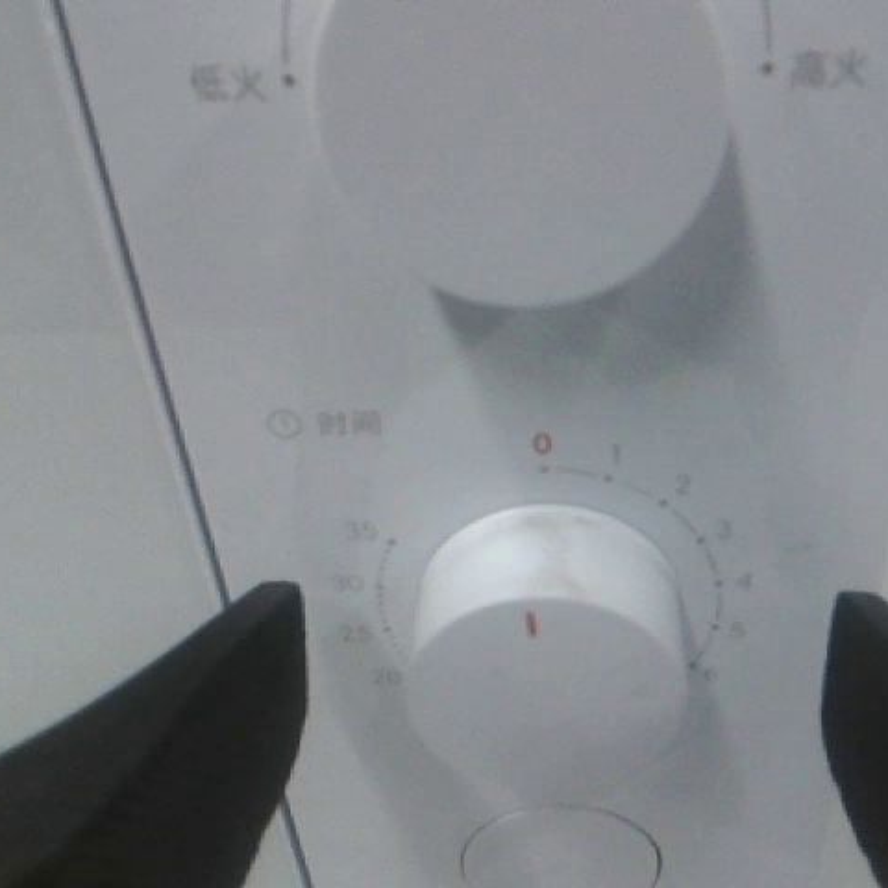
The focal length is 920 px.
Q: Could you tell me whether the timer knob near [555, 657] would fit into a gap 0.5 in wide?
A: No
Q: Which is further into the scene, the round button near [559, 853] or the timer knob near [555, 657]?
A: It would be the round button.
